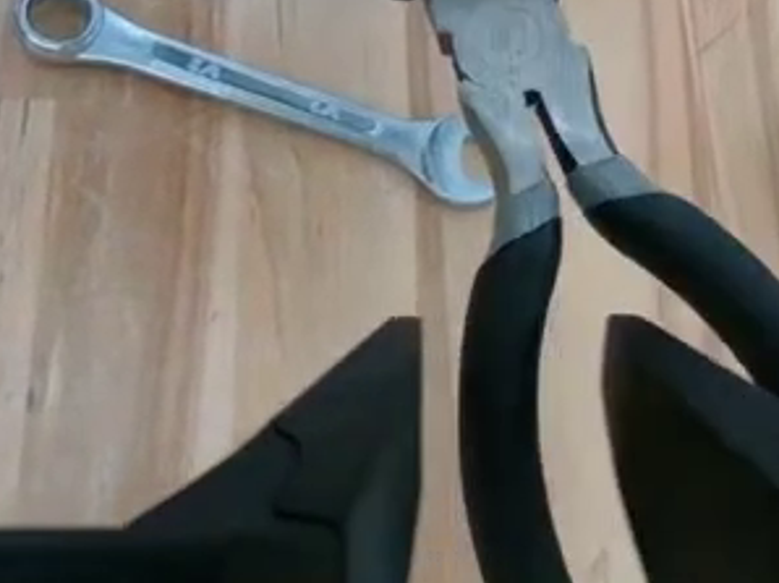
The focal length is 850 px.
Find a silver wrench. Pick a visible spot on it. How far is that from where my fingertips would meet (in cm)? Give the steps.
Where the fingertips would meet: at (522, 363), depth ≈ 11.0 cm
Silver wrench: at (254, 90), depth ≈ 21.5 cm
Ahead = object depth - fingertip depth = 21.5 - 11.0 = 10.5 cm
Right of the fingertips ≈ -5.8 cm
Down from the fingertips ≈ -5.1 cm
Straight-line distance = √(ahead² + right² + down²) = √(10.5² + (-5.8)² + (-5.1)²) = 13.0 cm
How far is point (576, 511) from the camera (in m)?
0.203
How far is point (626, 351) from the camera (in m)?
0.097
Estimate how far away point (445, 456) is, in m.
0.200
